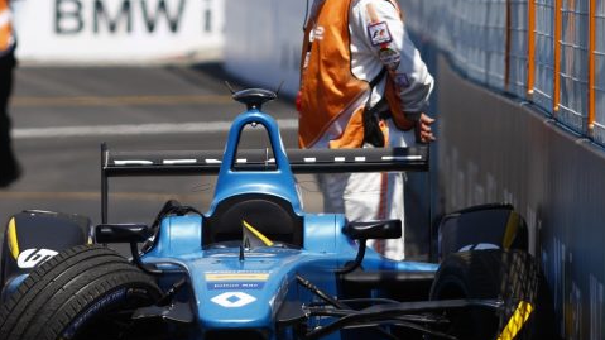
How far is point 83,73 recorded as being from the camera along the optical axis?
172 feet

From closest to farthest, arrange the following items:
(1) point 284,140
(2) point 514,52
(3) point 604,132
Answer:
(3) point 604,132
(2) point 514,52
(1) point 284,140

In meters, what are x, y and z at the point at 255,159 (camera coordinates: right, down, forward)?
(-0.17, -0.04, 15.22)

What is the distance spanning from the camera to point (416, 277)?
49.0ft

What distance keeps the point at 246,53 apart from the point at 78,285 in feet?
123

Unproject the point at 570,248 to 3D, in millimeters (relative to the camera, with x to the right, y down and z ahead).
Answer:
(852, 249, 13428)

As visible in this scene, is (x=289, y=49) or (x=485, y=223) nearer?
(x=485, y=223)

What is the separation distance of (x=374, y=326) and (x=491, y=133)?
5159mm

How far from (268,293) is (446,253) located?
93.7 inches

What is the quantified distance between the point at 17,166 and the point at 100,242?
16779 mm

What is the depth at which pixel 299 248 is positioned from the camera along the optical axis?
14652mm

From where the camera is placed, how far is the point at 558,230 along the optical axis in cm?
1396

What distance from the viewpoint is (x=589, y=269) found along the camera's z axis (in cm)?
1257

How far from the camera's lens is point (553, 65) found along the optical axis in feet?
49.7

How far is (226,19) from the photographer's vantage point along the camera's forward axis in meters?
54.5

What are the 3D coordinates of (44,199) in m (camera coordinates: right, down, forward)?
(-1.75, 0.20, 28.77)

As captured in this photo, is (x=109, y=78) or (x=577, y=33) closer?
(x=577, y=33)

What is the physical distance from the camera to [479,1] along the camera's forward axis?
67.4ft

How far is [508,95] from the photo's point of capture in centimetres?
1805

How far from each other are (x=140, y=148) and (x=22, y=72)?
18752 millimetres

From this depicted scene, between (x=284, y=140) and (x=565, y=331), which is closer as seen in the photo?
(x=565, y=331)

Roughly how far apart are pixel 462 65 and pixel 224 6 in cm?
3405

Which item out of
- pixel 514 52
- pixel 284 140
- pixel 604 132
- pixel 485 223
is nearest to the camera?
pixel 604 132
